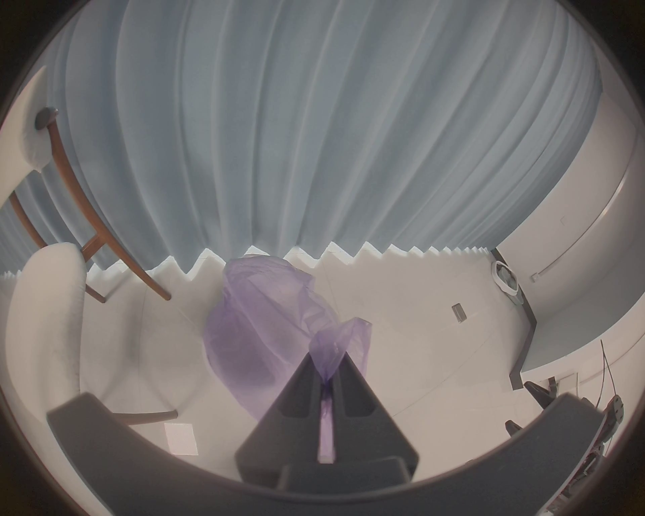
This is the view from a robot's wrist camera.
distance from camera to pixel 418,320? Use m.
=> 0.843 metres
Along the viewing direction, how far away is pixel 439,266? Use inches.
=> 45.8 inches
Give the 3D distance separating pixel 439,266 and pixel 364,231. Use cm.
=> 83.6 centimetres
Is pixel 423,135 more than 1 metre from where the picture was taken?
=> no
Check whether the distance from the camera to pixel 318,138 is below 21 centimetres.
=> no
